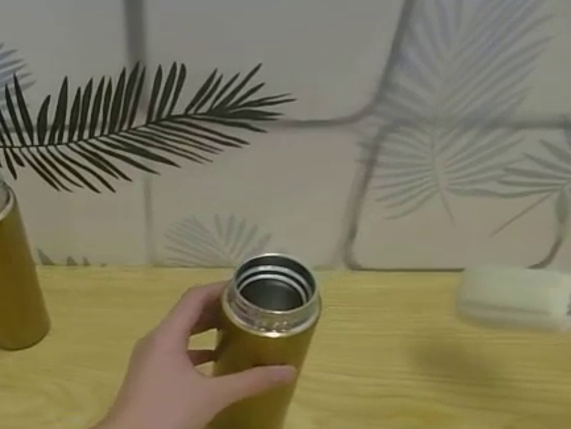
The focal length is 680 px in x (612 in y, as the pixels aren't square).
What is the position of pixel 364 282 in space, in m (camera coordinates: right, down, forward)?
(0.077, 0.077, 0.717)

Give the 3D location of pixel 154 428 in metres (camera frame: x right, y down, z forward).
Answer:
(-0.078, 0.145, 0.402)

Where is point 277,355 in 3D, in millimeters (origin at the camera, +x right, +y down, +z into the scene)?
(-5, 104, 459)

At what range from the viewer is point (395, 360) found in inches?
25.40

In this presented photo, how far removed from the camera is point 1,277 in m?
0.542

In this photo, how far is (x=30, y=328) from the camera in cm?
59.8

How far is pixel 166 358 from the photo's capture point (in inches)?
16.79

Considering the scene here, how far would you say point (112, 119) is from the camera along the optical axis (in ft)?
1.849

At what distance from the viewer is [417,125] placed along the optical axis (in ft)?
1.991

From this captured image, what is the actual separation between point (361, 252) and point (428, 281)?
0.070 meters

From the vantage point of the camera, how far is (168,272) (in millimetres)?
704

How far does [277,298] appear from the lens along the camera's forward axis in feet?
1.507

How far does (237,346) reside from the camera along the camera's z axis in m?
0.462
